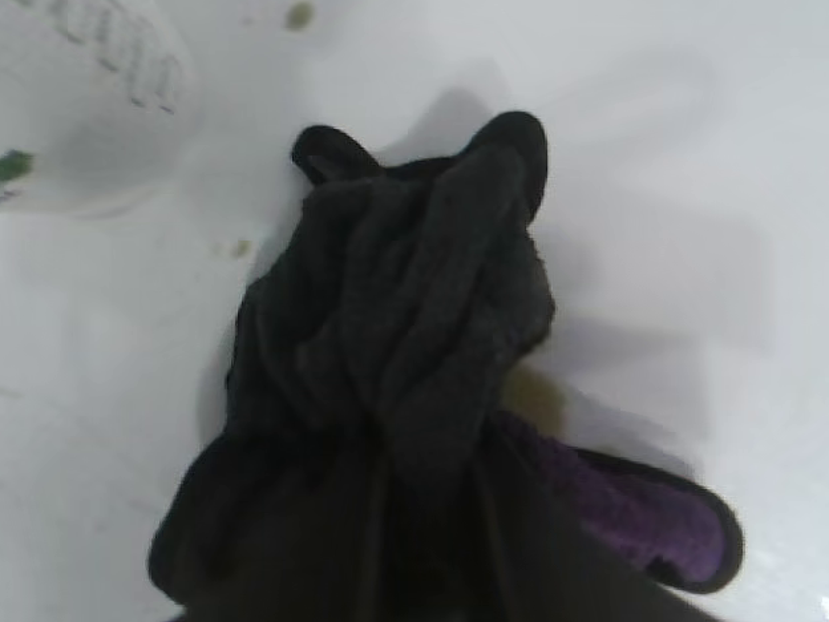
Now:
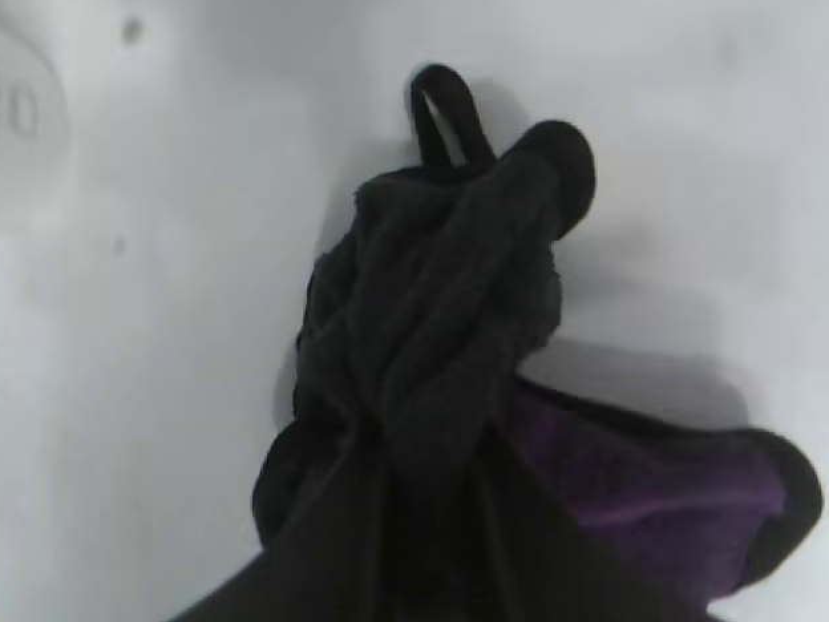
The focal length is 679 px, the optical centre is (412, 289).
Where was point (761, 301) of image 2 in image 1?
out of view
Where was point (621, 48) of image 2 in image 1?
out of view
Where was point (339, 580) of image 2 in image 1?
on the gripper
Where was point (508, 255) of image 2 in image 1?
moved
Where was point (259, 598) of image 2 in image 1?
on the gripper
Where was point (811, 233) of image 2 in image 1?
out of view
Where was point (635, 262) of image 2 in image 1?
out of view
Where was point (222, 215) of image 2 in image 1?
hidden
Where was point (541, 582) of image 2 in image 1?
on the gripper
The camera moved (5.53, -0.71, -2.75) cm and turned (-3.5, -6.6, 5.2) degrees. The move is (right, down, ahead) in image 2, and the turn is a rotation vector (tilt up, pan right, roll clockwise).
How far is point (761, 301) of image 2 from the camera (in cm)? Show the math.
Same point in image 1: out of view, so can't triangulate
Estimated depth ≈ 15.3 cm
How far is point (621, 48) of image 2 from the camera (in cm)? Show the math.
Same point in image 1: out of view, so can't triangulate
Estimated depth ≈ 16.0 cm
